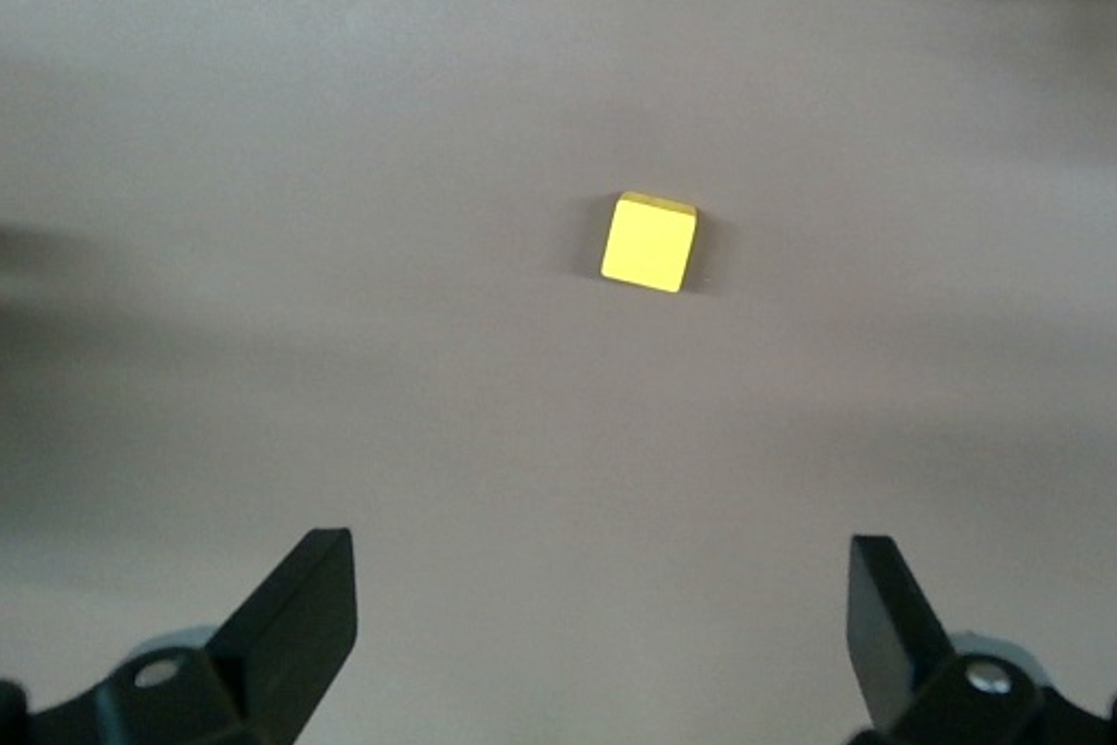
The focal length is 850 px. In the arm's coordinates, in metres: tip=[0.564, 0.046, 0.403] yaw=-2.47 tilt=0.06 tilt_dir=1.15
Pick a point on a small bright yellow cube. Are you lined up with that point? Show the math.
Small bright yellow cube: pixel (652, 229)
Going straight down, the gripper lands at: (673, 262)
Error right in the picture ≈ -0.013 m
Error up in the picture ≈ 0.021 m
Picture right, in the arm's axes = (cos(yaw), sin(yaw)) = (cos(-2.47), sin(-2.47)) = (-0.783, -0.622)
Picture up, in the arm's axes = (-sin(yaw), cos(yaw)) = (0.622, -0.783)
Move = error right × picture right + error up × picture up = -0.013 × (-0.783, -0.622) + 0.021 × (0.622, -0.783) = (0.023, -0.008) m
Goal = tip + move = (0.564, 0.046) + (0.023, -0.008) = (0.587, 0.038) m
Length of the move = √(0.023² + (-0.008)²) = 0.024 m
Lined up (within 0.02 m)? 0.024 ≥ 0.02, so no
